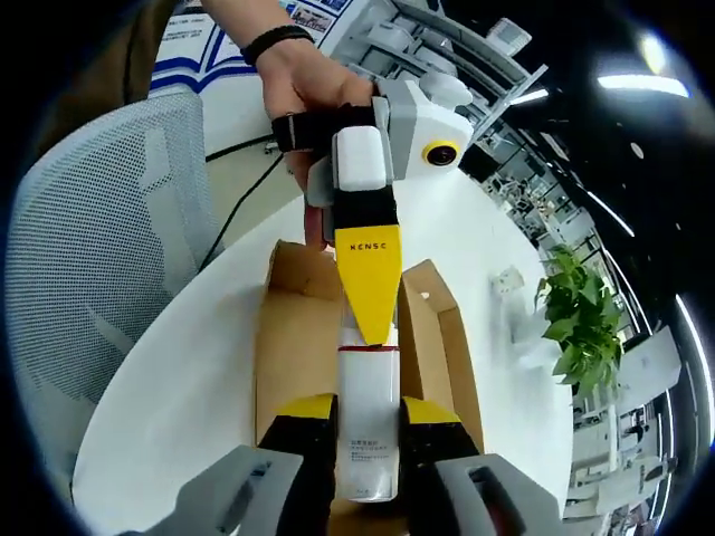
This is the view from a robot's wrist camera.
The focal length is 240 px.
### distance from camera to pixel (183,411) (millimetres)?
156 millimetres

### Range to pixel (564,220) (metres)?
4.426 metres

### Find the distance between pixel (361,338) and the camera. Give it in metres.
0.112 metres

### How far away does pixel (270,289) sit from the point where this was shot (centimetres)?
27.8 centimetres

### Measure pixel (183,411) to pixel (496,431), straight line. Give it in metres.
0.501 metres

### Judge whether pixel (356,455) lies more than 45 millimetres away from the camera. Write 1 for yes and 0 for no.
1

